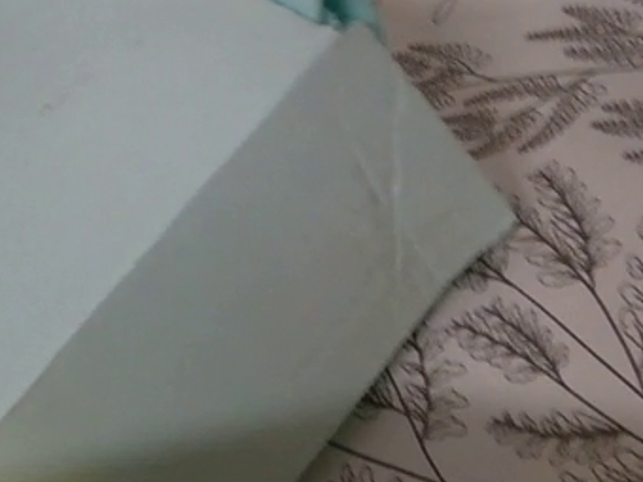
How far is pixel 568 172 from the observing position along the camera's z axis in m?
0.119

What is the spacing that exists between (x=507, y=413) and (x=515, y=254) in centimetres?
2.5

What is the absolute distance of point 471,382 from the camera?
109mm

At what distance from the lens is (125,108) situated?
0.321 ft

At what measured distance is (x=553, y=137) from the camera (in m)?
0.122

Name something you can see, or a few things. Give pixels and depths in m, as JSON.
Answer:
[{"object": "box", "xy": [29, 227], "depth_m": 0.095}]

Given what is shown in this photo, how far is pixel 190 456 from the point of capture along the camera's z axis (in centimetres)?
9.7

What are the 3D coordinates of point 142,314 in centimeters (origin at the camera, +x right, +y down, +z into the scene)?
(-2.2, 0.9, 8.9)

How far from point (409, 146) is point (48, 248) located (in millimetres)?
49

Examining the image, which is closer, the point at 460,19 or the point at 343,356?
the point at 343,356

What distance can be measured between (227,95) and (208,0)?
0.017 m

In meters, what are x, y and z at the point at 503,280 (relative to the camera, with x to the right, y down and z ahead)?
(0.028, 0.006, 0.114)

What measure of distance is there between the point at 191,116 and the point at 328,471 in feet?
0.184

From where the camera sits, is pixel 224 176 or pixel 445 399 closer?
pixel 224 176

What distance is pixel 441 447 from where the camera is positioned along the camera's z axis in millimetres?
106

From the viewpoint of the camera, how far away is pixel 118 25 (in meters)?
0.106

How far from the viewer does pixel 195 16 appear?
101 mm

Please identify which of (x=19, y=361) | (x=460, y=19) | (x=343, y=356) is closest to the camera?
(x=19, y=361)
